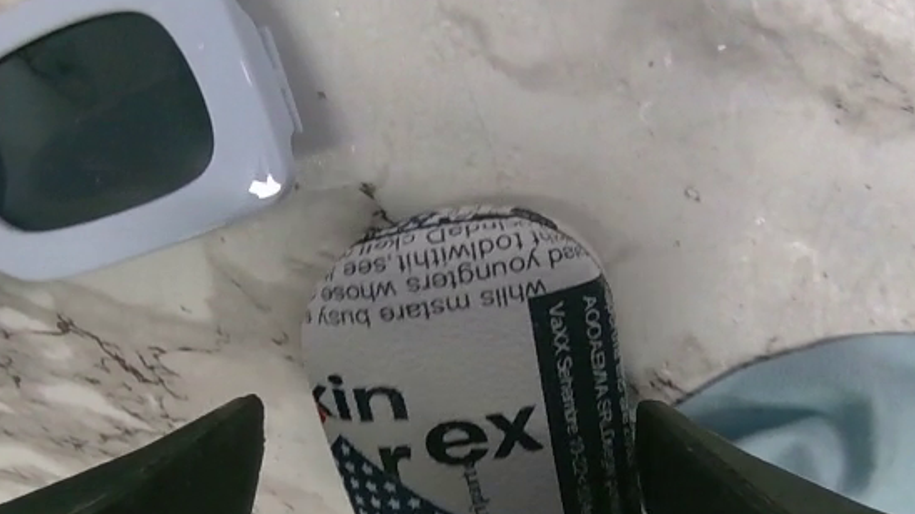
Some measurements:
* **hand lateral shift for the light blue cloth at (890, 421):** right 10.2 centimeters
